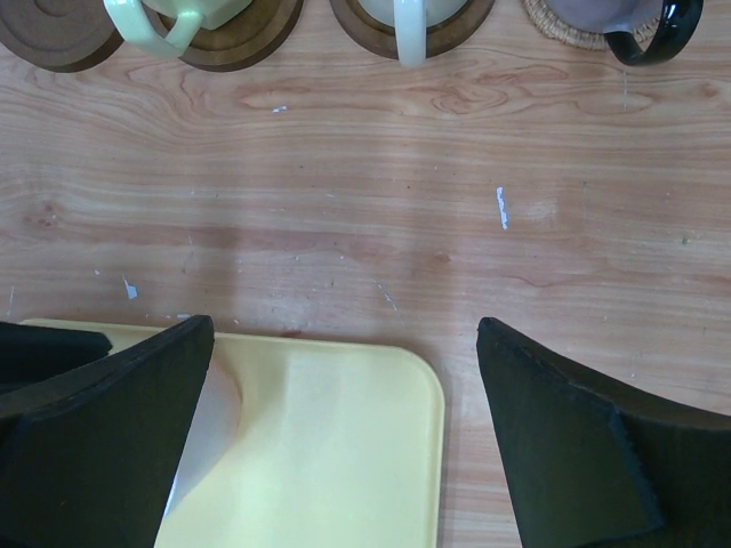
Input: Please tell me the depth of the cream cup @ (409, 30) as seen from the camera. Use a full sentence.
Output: The cream cup @ (409, 30) appears at a camera distance of 20.4 centimetres.
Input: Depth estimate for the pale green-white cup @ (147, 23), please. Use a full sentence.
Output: As far as I can tell, the pale green-white cup @ (147, 23) is 19.7 centimetres from the camera.
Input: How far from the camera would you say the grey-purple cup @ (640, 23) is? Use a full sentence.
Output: Along the camera's viewing axis, the grey-purple cup @ (640, 23) is 23.9 centimetres out.
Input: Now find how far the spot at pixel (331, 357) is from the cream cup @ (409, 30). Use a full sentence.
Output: Going straight from the cream cup @ (409, 30) to the spot at pixel (331, 357) covers 19.0 centimetres.
